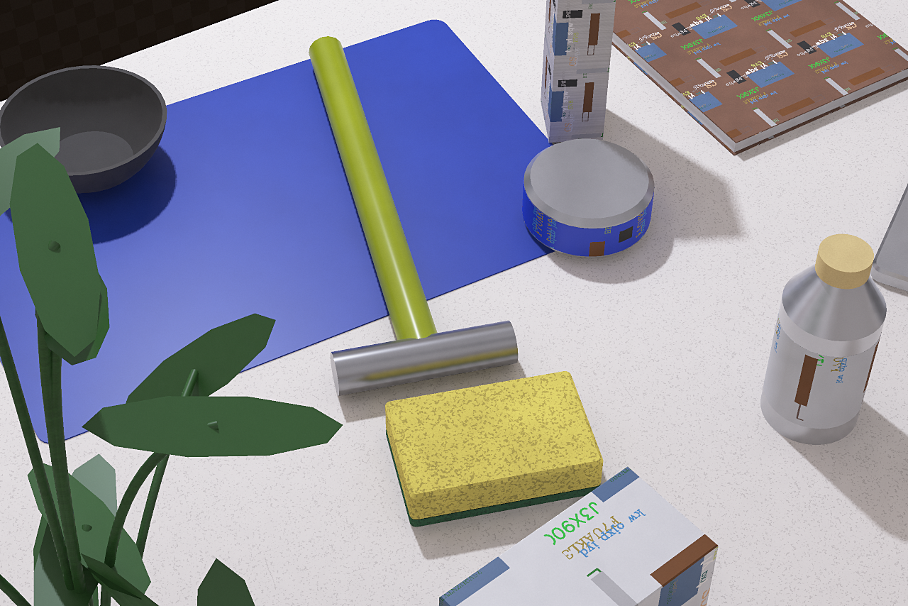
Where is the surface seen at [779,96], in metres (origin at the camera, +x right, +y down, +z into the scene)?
(0.229, -0.145, 1.230)

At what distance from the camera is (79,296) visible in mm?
564

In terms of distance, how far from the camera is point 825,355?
3.191ft

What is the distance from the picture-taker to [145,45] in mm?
1675

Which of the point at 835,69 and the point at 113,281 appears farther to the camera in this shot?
the point at 835,69

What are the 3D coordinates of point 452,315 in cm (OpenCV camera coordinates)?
(-0.1, 0.8, 109.8)

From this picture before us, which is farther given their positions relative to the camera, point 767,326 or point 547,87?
point 547,87

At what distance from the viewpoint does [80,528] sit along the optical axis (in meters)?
0.68

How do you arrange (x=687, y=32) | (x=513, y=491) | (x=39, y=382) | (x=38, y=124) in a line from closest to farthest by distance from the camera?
1. (x=513, y=491)
2. (x=39, y=382)
3. (x=38, y=124)
4. (x=687, y=32)

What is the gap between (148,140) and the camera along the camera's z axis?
118.5cm

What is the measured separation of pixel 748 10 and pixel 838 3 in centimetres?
6.8

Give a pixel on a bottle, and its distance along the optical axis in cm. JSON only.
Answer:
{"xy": [824, 344], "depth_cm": 96.7}

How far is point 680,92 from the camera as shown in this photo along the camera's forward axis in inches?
48.54

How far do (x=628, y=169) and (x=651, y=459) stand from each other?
0.707 feet

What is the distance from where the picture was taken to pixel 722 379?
106.3 cm

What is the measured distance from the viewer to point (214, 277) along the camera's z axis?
44.01 inches

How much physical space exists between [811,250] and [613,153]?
0.471 feet

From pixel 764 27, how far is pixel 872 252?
0.37 meters

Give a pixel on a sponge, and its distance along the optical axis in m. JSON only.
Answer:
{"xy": [492, 448], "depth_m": 0.987}
